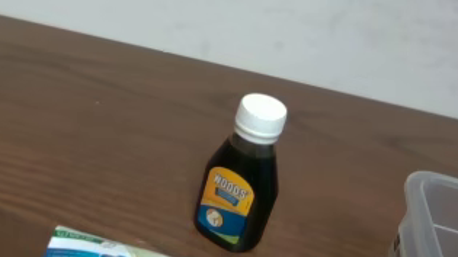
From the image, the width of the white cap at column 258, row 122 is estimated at 3.0 cm.
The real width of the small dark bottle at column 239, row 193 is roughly 4.6 cm.
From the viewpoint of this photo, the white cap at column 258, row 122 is 29.0 cm away.
